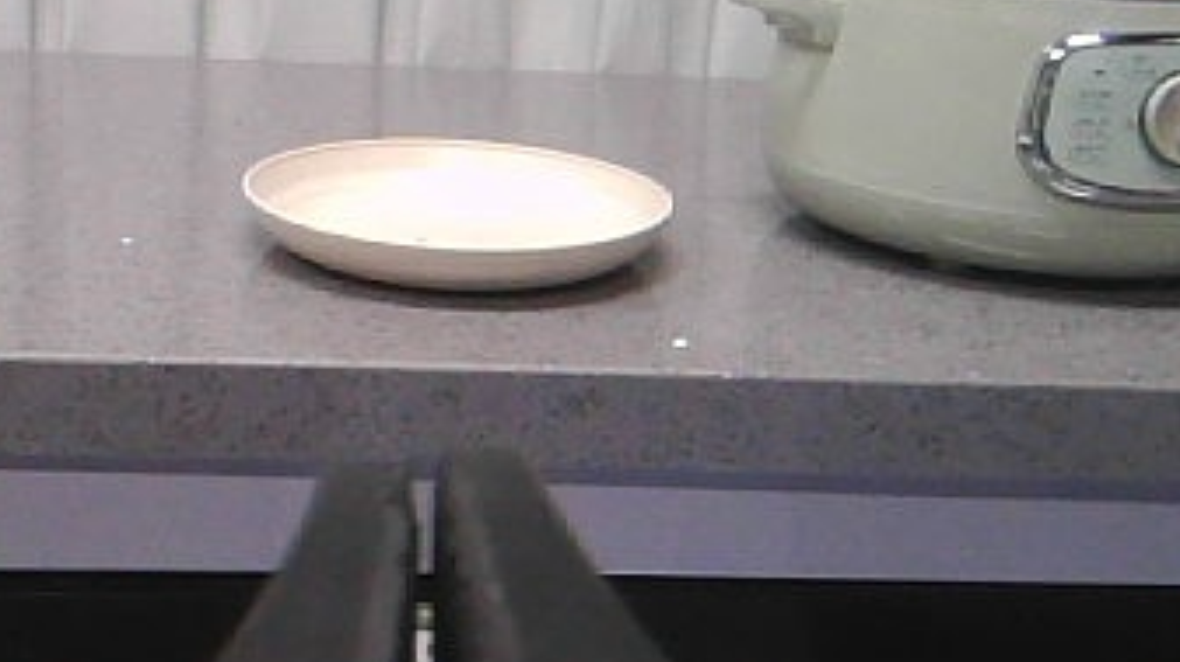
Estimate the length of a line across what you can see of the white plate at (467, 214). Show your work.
Physical size ≈ 18.4 cm
Edge pixels: (249, 201), (661, 227)
Size in pixels = √((661 − 249)² + (227 − 201)²) = 413 px
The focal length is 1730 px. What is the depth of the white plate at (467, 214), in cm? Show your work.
Depth = focal length × physical size / size in pixels = 1730 × 18.4 / 413 = 77.1 cm
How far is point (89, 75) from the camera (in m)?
1.147
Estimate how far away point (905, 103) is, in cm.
75.4
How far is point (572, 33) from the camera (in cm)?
125.3
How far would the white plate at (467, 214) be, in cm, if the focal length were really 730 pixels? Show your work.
Depth = focal length × physical size / size in pixels = 730 × 18.4 / 413 = 32.5 cm
